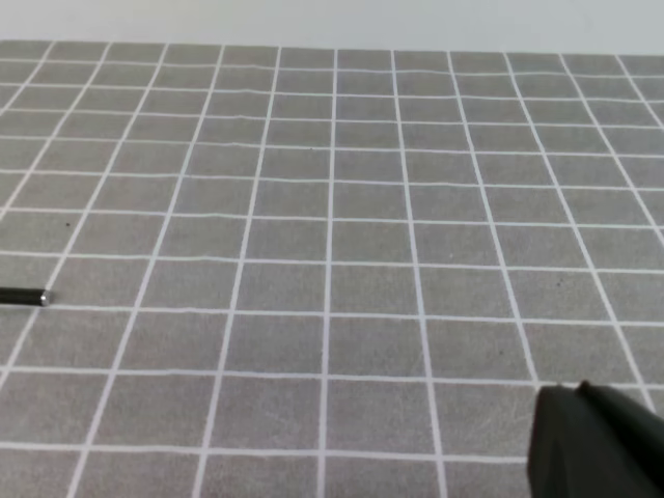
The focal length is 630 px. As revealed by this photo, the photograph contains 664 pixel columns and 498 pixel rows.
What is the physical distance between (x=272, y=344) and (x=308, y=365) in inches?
0.88

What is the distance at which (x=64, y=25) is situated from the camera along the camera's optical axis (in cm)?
56.2

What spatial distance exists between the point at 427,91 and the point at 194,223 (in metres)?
0.24

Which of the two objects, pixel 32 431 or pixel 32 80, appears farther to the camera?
pixel 32 80

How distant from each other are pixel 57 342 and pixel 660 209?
36.2cm

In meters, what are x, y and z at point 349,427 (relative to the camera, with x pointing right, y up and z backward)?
(0.012, -0.070, -0.276)

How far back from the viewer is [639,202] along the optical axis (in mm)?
406

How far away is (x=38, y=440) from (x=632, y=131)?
0.44m

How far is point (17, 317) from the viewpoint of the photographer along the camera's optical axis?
322mm

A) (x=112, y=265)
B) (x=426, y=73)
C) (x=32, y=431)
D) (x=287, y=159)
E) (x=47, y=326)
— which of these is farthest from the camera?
(x=426, y=73)

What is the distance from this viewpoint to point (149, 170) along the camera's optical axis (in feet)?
1.39

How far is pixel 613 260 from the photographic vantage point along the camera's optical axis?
1.189 feet

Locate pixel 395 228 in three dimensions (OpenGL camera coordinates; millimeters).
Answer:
(45, 23, -382)

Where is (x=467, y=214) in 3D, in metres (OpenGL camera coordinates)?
(0.091, 0.033, -0.394)

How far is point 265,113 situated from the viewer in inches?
19.14

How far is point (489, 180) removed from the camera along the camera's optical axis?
1.388 feet

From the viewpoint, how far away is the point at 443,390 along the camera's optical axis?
29.2 cm

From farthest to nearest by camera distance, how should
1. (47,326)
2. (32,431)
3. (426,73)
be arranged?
(426,73), (47,326), (32,431)

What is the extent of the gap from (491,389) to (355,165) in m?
0.20

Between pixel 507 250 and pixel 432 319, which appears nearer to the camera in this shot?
pixel 432 319

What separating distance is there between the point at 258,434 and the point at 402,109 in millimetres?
308

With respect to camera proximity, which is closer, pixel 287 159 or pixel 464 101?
pixel 287 159

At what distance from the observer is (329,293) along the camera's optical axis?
1.112ft
